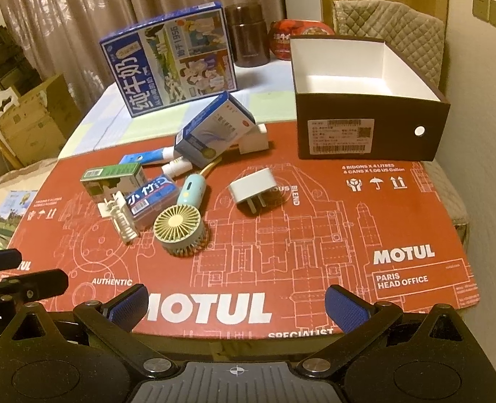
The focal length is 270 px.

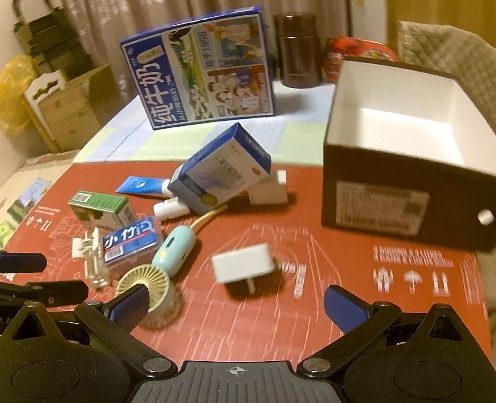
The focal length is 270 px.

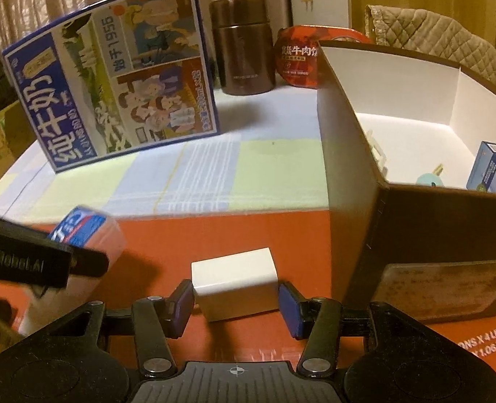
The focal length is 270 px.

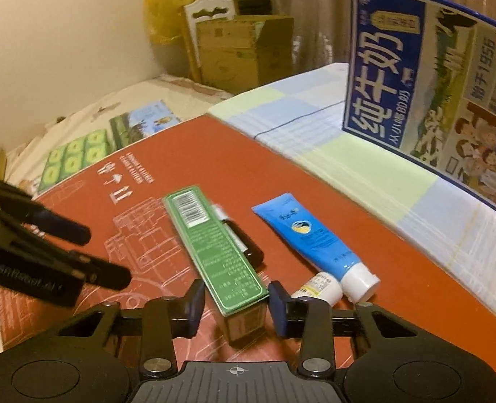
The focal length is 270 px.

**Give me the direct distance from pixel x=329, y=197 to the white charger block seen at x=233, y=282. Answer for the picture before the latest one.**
14 cm

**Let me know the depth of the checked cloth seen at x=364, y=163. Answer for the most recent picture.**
32 cm

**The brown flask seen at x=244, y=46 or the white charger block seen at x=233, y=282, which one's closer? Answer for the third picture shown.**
the white charger block

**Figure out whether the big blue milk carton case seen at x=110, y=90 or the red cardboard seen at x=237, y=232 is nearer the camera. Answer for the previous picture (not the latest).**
the red cardboard

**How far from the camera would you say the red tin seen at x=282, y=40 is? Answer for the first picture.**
70 cm

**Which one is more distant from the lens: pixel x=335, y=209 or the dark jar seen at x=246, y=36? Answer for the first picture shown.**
the dark jar seen at x=246, y=36

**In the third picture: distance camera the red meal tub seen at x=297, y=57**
47 cm

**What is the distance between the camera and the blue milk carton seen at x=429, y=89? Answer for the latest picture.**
25 cm

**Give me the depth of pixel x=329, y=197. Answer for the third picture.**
24 cm

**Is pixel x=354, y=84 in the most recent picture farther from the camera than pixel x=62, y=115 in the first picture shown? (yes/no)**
no

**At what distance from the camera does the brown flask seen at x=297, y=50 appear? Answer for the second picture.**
57 cm

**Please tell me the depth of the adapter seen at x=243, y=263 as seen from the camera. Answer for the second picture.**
25 cm

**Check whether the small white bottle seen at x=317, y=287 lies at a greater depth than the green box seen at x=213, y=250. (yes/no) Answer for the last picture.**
yes

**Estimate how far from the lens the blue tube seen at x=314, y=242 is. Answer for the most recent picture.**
23 cm

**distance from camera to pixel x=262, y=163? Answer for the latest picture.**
33 cm

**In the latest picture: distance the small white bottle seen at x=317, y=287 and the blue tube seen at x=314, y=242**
5 cm

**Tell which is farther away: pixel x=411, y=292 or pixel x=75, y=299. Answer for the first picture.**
pixel x=75, y=299

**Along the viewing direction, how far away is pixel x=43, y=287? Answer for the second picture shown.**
13 cm

